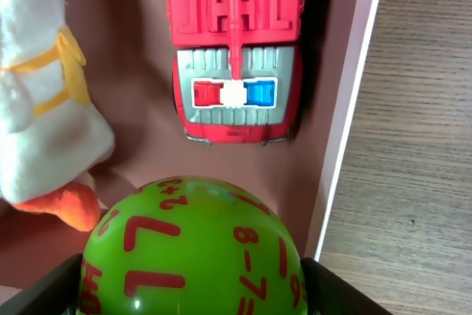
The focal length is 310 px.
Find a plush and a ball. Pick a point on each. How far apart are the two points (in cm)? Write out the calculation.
Plush: at (13, 126), depth ≈ 12.8 cm
Ball: at (191, 267), depth ≈ 7.0 cm
Offset in the image plane ≈ 8.3 cm
Depth offset = 12.8 - 7.0 = 5.8 cm
Distance = sqrt(offset in the image plane^2 + depth offset^2) = sqrt(8.3^2 + 5.8^2) = 10.1 cm
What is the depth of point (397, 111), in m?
0.174
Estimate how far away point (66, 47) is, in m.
0.144
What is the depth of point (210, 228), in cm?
7.5
